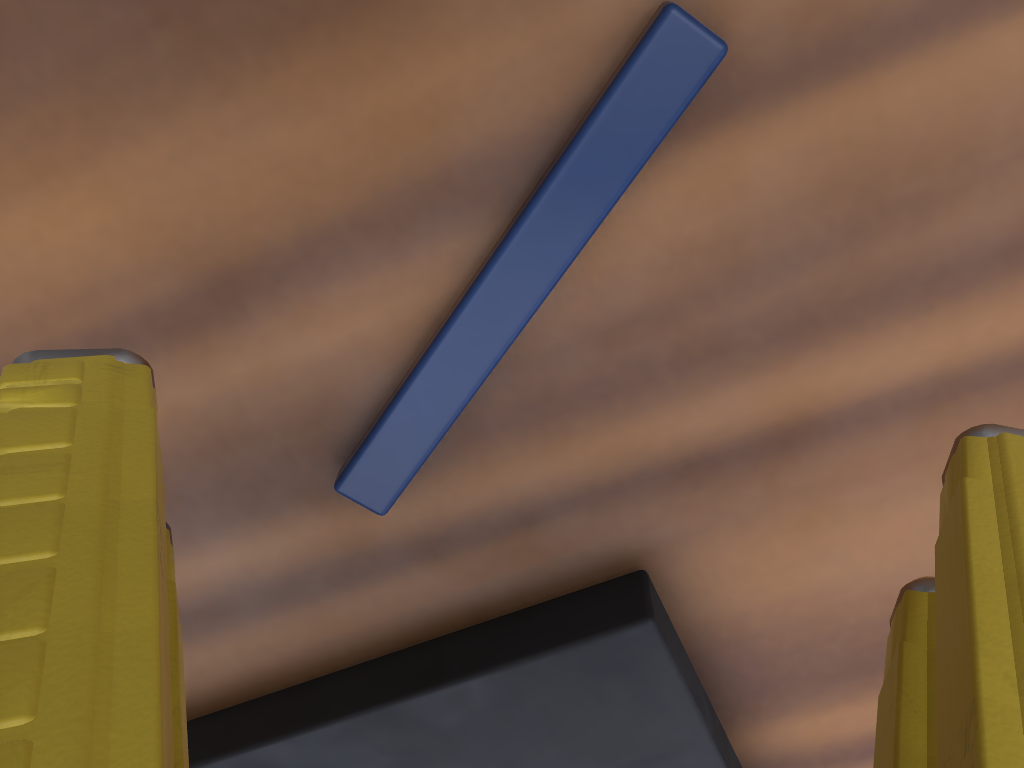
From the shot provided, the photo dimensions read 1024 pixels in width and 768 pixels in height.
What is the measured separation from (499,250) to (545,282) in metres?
0.01

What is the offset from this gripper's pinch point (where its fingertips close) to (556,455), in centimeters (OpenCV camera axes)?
(0.6, 0.0, 8.4)

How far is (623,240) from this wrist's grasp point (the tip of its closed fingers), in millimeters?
80

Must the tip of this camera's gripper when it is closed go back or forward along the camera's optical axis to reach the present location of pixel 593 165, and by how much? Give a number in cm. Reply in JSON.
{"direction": "forward", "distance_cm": 4.0}

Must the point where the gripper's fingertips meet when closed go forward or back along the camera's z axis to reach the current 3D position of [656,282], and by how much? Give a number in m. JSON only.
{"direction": "forward", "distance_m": 0.062}

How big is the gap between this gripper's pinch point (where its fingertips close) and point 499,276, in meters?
0.07

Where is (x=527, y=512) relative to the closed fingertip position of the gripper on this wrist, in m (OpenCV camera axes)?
(-0.001, 0.016, 0.092)

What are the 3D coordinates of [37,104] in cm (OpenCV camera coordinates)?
(-10.5, -6.2, 19.4)

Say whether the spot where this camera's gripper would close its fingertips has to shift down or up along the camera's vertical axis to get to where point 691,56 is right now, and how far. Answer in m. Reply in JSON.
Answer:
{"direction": "up", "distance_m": 0.085}

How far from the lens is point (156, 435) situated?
0.376 ft

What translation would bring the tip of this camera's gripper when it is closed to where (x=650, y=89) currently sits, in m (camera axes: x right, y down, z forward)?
(0.023, -0.079, 0.033)

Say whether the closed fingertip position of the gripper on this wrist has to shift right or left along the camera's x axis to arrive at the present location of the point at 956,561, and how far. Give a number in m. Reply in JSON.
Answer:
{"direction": "right", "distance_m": 0.050}

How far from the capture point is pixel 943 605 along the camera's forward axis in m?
0.11

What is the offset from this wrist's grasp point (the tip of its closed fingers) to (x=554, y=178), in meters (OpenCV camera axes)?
(0.004, -0.063, 0.042)

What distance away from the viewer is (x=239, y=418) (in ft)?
0.75

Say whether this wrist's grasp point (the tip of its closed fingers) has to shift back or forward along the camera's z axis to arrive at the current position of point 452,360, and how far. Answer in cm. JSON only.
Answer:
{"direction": "forward", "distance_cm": 6.2}

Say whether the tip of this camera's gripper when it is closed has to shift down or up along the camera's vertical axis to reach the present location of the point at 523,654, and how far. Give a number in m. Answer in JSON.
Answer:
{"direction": "down", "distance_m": 0.053}

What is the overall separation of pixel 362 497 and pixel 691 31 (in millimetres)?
134

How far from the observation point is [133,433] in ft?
0.37
